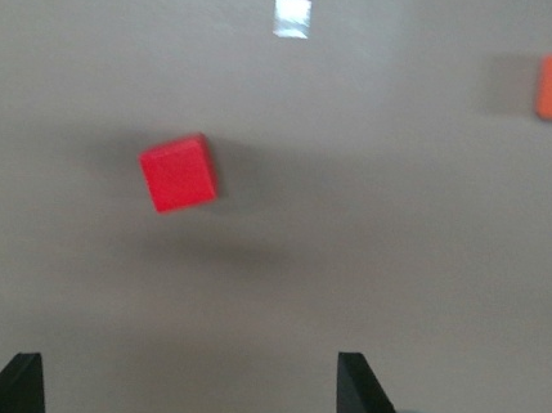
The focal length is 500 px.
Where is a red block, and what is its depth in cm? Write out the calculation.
Location: (176, 166)
Edge pixels: (171, 142), (187, 206)
Span in the image = sqrt((187 - 171)^2 + (206 - 142)^2) = 66 px
Actual span ≈ 5.1 cm
Distance from the camera = focal length * actual span / span in the image = 500 * 5.1 / 66 = 38.6 cm
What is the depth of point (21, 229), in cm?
45.0
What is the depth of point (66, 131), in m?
0.430
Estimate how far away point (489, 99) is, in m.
0.409
